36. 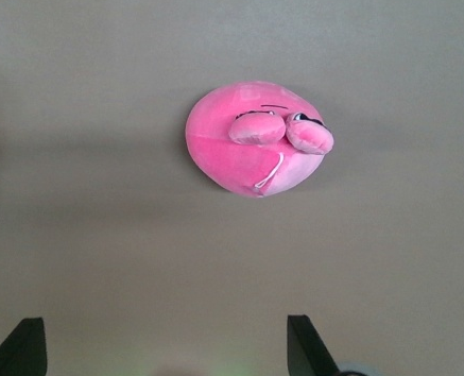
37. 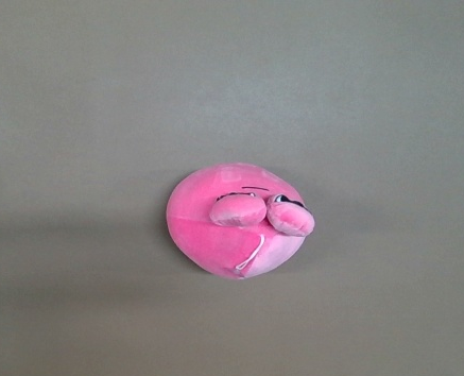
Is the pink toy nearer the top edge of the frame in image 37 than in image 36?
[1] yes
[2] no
2
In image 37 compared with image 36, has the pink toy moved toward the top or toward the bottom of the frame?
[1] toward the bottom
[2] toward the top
1
